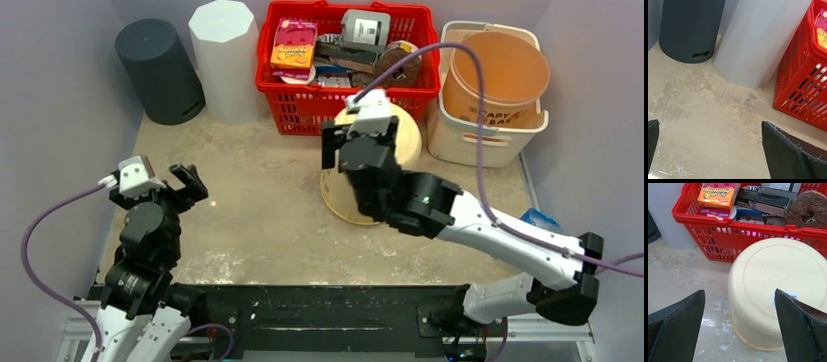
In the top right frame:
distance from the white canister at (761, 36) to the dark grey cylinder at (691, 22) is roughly 18.5 cm
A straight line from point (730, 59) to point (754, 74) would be 8.4 cm long.
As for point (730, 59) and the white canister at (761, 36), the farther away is point (730, 59).
